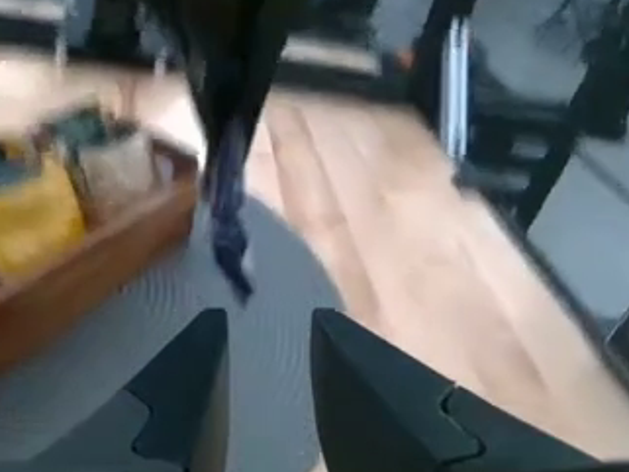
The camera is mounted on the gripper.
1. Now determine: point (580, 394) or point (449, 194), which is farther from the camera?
point (449, 194)
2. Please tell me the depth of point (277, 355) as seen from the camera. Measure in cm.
36.8
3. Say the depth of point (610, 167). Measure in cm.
314.5
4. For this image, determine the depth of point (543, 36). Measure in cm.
448.2
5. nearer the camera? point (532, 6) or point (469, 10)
point (469, 10)
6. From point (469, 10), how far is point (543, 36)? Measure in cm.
414.0
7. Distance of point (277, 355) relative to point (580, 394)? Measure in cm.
19.3
